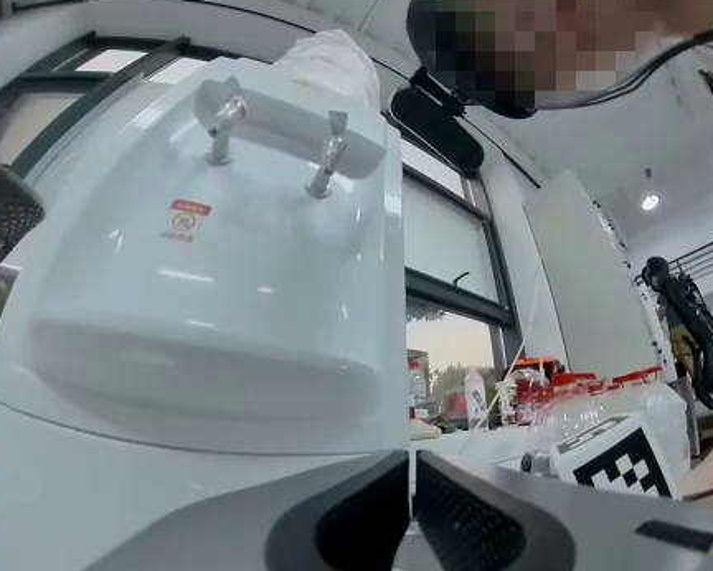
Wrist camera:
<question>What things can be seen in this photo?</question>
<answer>A water dispenser, windows, plastic bottles, a black and white square marker, a ceiling light and the gripper's jaws are in view.</answer>
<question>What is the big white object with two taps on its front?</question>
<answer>It is a water dispenser.</answer>
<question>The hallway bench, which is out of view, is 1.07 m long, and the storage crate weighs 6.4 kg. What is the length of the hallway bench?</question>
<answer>1.07 m</answer>
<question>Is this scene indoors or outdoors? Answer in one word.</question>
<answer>Indoors</answer>
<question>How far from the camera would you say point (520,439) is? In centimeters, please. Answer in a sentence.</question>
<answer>Point (520,439) has a depth from the camera of 61.1 centimetres.</answer>
